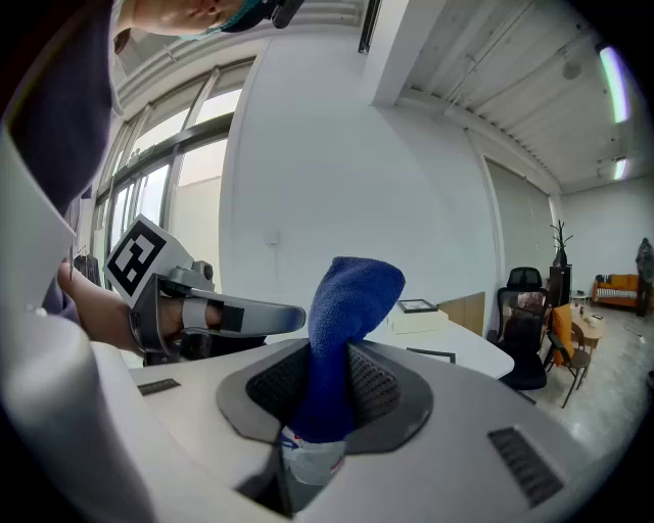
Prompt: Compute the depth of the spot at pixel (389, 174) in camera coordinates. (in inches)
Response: 36.4 inches

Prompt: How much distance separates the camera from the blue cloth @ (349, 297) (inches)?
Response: 4.1 inches

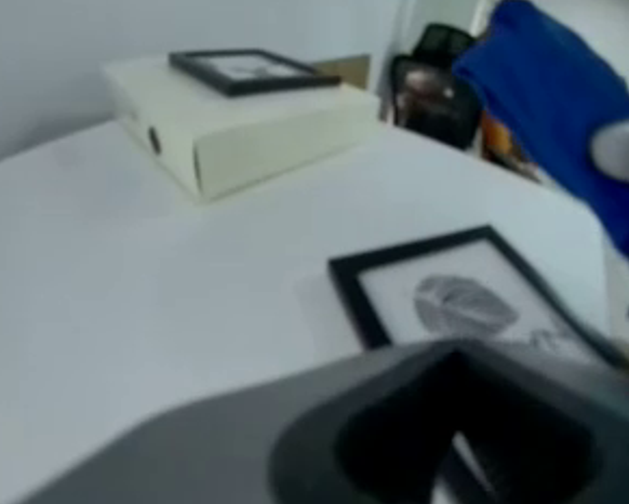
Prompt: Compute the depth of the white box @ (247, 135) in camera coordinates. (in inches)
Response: 11.3 inches

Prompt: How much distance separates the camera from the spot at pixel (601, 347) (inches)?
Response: 6.6 inches

